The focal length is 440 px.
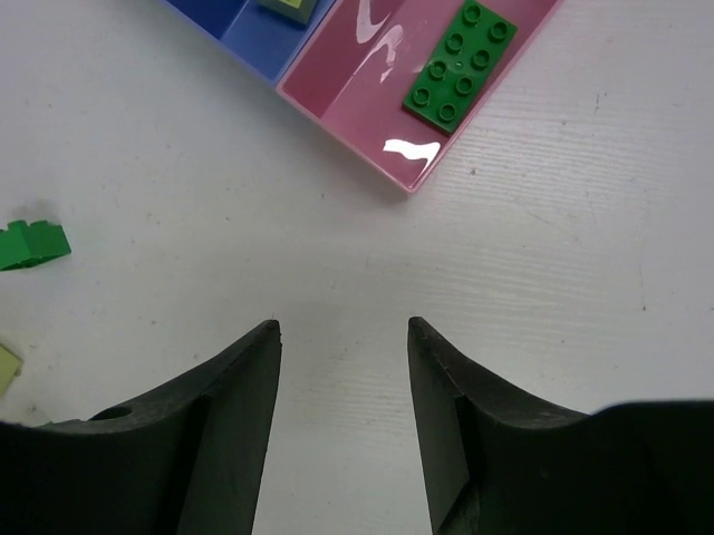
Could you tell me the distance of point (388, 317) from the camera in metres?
0.265

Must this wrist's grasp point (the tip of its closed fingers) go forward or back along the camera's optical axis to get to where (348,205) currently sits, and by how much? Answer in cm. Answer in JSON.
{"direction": "forward", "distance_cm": 11.1}

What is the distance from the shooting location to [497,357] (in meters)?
0.261

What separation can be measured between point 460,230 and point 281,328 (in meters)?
0.123

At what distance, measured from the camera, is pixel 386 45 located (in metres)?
0.244

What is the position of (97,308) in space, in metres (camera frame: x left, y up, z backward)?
(0.170, -0.024, -0.285)

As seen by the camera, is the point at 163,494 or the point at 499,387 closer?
the point at 163,494

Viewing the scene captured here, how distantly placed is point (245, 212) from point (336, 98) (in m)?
0.085

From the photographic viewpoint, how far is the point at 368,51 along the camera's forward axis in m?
0.245

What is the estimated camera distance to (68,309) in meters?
0.287

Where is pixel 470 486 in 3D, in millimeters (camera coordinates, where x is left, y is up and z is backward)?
(-17, -33, -66)

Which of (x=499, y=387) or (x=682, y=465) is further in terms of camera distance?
(x=499, y=387)

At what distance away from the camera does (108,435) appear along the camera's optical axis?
49mm

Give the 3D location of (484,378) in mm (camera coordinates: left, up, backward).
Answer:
(-26, -22, -91)

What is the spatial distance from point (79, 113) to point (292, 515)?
290mm

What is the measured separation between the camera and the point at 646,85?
0.236 meters

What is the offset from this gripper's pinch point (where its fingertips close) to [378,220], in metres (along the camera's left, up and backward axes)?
(-0.017, 0.049, -0.110)

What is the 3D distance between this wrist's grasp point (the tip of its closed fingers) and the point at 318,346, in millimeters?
128

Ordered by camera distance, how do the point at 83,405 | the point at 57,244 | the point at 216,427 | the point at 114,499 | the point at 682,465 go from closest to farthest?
the point at 682,465, the point at 114,499, the point at 216,427, the point at 57,244, the point at 83,405

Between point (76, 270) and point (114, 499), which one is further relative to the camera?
point (76, 270)

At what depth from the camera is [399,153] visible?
250 millimetres

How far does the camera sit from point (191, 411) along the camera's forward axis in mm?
75

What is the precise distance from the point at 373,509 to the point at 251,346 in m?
0.218

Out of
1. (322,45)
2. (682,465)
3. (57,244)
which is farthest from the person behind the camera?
(57,244)

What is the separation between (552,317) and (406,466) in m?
0.128

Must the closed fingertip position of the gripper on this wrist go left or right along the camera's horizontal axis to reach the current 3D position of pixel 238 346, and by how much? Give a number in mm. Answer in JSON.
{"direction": "left", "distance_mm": 27}

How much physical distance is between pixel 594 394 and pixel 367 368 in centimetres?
13.5
